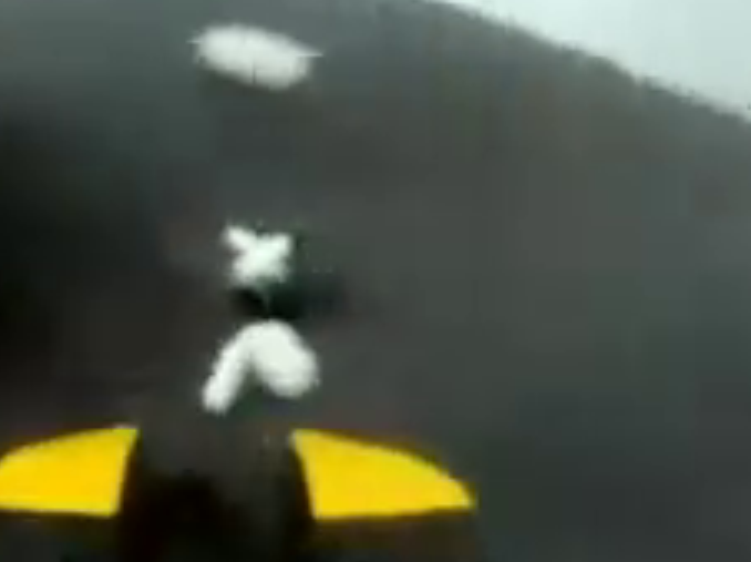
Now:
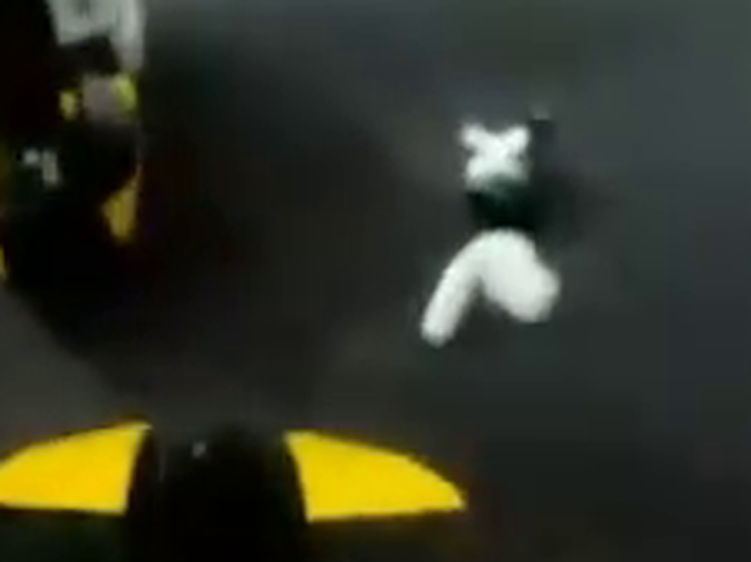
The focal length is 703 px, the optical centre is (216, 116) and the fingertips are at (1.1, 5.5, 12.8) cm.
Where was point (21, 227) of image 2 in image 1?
out of view
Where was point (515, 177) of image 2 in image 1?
[278, 278]
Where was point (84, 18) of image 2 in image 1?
out of view
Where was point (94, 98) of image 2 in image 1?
out of view
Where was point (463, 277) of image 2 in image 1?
[237, 359]
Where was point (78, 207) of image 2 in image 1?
out of view
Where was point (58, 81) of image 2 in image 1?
out of view
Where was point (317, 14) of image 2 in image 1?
[91, 106]
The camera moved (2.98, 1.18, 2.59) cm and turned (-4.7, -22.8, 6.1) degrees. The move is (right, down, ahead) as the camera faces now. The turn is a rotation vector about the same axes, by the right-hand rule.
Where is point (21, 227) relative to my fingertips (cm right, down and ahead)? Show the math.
Same point in image 1: out of view, so can't triangulate
Estimated depth: about 17.4 cm
Right of the camera: about -5.0 cm
Down from the camera: about 2.9 cm
Offset = (right, down, depth) - fingertips = (-5.0, 2.9, 17.4) - (1.1, 5.5, 12.8) = (-6.1, -2.6, 4.6) cm
Would the fingertips close on that exact spot? no
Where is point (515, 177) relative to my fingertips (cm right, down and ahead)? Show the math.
Same point in image 1: (278, 278)
Lens distortion: too large to triangulate
Estimated depth: about 17.1 cm
Right of the camera: about 7.8 cm
Down from the camera: about 1.6 cm
Offset = (right, down, depth) - fingertips = (7.8, 1.6, 17.1) - (1.1, 5.5, 12.8) = (6.7, -3.9, 4.3) cm
Would the fingertips close on that exact spot? no
